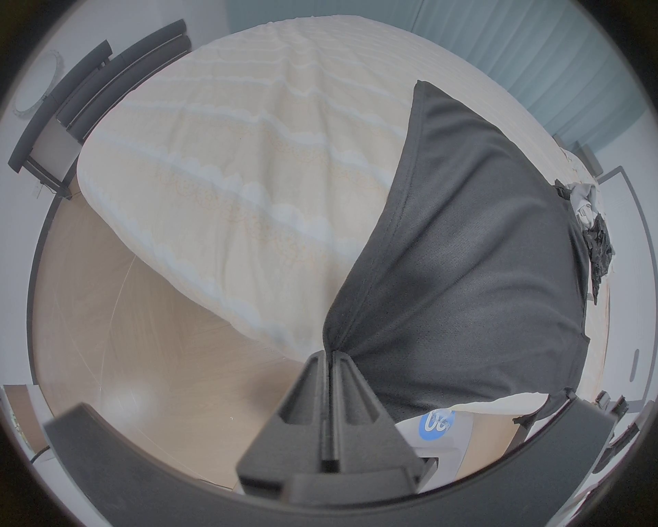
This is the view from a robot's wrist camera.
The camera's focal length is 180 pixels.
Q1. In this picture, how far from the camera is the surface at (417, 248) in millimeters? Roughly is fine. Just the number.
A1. 119

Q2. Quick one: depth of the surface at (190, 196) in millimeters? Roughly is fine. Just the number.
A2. 114

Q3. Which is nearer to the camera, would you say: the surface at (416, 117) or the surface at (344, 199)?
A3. surface at (344, 199)

